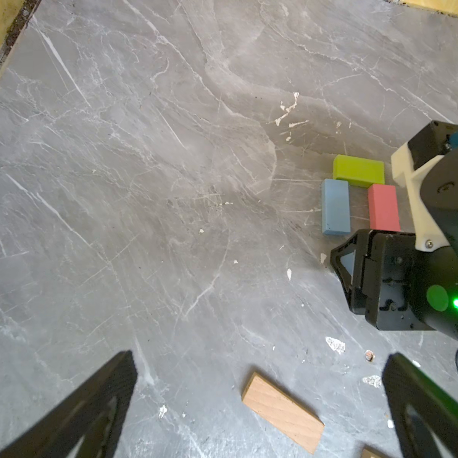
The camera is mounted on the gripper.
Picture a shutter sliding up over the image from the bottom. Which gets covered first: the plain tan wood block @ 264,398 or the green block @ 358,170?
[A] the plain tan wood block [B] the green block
[A] the plain tan wood block
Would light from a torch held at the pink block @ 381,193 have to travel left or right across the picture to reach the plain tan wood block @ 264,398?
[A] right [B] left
[B] left
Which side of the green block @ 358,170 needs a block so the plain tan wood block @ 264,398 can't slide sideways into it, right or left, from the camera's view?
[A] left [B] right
[A] left
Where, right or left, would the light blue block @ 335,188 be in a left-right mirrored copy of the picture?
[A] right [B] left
[B] left
